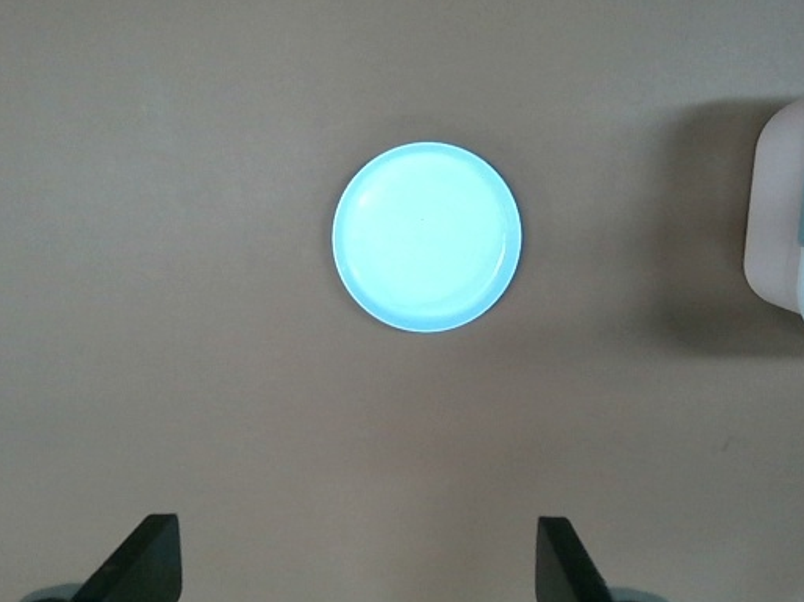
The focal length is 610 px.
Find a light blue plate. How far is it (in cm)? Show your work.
Location: (427, 236)
Opposite edges: (427, 143), (427, 332)
Apparent span = 332 - 143 = 189 px
Real span: about 18.6 cm
Depth = focal length * real span / apparent span = 610 * 18.6 / 189 = 60.0 cm
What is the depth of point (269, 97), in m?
0.591
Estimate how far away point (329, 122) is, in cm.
59.5
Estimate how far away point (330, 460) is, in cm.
66.3
